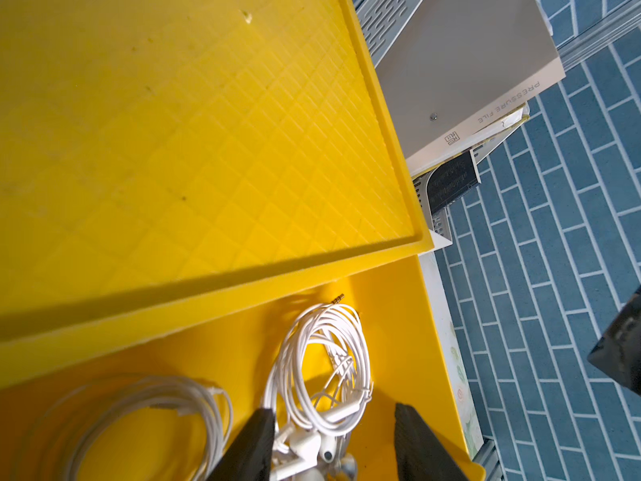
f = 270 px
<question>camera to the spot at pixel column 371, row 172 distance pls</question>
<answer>135 millimeters.</answer>
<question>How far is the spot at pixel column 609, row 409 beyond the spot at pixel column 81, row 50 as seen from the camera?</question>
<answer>405 millimeters.</answer>
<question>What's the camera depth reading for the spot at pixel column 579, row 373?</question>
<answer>507 millimeters.</answer>
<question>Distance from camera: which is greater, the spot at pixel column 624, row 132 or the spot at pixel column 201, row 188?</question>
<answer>The spot at pixel column 624, row 132.</answer>
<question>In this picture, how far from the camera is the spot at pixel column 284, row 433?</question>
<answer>133 millimeters.</answer>
